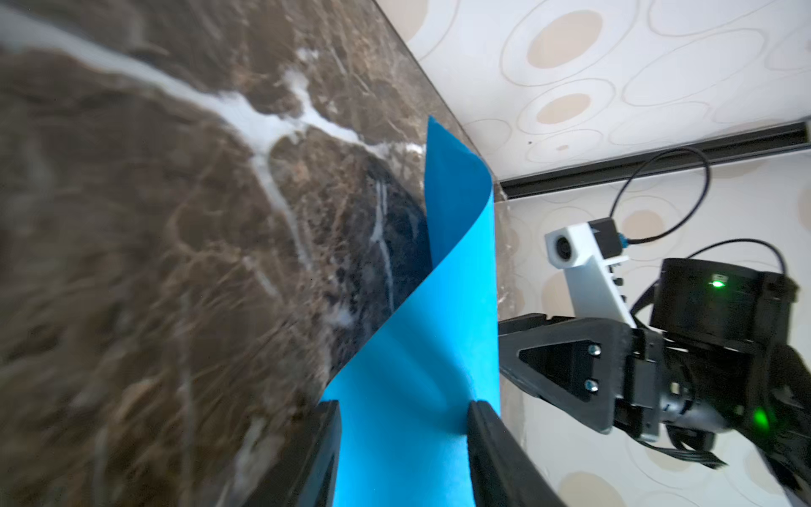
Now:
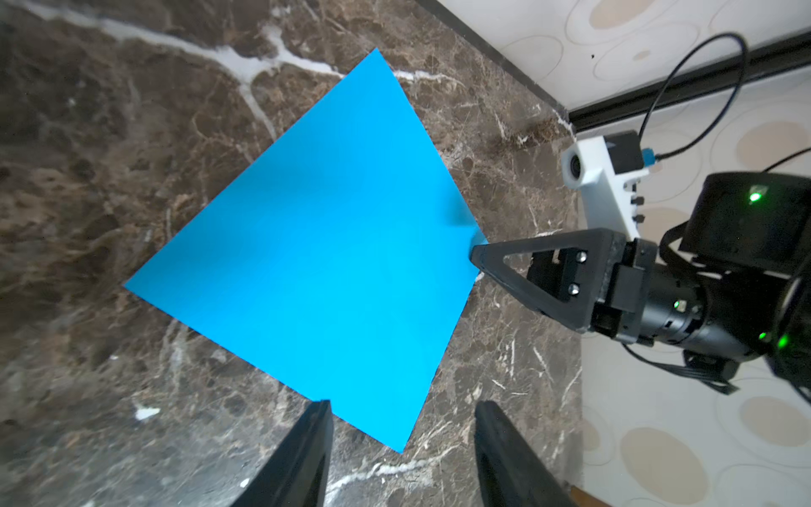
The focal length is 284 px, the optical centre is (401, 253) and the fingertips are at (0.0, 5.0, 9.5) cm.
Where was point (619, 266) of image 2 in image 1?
[633, 360]
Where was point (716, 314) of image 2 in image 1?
[702, 394]
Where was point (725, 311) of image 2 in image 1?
[709, 389]
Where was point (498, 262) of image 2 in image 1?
[513, 359]
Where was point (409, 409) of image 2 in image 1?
out of view
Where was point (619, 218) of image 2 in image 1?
[613, 304]
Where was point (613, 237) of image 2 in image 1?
[622, 329]
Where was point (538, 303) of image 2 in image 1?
[557, 402]
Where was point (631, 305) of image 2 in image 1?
[650, 400]
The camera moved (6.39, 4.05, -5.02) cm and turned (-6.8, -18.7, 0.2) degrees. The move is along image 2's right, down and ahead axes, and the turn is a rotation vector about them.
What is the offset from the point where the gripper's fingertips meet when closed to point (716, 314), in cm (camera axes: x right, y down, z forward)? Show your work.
Match in image 1: (702, 394)
Lens distortion: small
With the camera's turn undone = (702, 394) rotated by (6.8, 18.7, -0.2) degrees = (977, 422)
Shift in x = 977 - 716 = 261 px
Pixels from centre = 977 - 401 = 576 px
Depth = (focal length * move right - pixels from centre * move ahead) / shift = (284 * 6.39 - 576 * (-5.02)) / 261 = (1814.76 - (-2891.52)) / 261 = 4706.28 / 261 = 18.0 cm
Right of the camera: about 20.0 cm
Down from the camera: about 3.7 cm
From the fingertips = (right, down, depth) - fingertips = (20.0, 3.7, 18.0) - (0.0, 5.0, 9.5) = (20.0, -1.3, 8.5) cm
Would the fingertips close on that exact spot? no
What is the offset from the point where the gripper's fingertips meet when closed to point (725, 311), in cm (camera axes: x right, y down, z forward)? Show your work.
Match in image 1: (709, 389)
Lens distortion: small
With the camera's turn undone = (709, 389) rotated by (6.8, 18.7, -0.2) degrees = (996, 418)
Shift in x = 996 - 725 = 271 px
Pixels from centre = 996 - 401 = 595 px
Depth = (focal length * move right - pixels from centre * move ahead) / shift = (284 * 6.39 - 595 * (-5.02)) / 271 = (1814.76 - (-2986.9)) / 271 = 4801.66 / 271 = 17.7 cm
Right of the camera: about 20.3 cm
Down from the camera: about 3.4 cm
From the fingertips = (right, down, depth) - fingertips = (20.3, 3.4, 17.7) - (0.0, 5.0, 9.5) = (20.3, -1.6, 8.2) cm
Would the fingertips close on that exact spot? no
